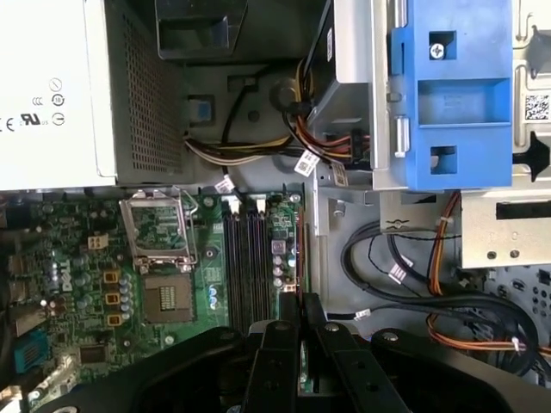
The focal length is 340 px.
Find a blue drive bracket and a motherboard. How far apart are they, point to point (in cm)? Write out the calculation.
Blue drive bracket: pixel (452, 49), depth ≈ 13.0 cm
Motherboard: pixel (112, 287), depth ≈ 28.4 cm
Gap in the image plane ≈ 24.2 cm
Depth gap = 28.4 − 13.0 = 15.4 cm
Distance = √(gap in the image plane² + depth gap²) = √(24.2² + 15.4²) = 28.7 cm
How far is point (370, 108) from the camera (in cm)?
13.7
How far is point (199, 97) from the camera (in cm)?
28.4
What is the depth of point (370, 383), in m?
0.081
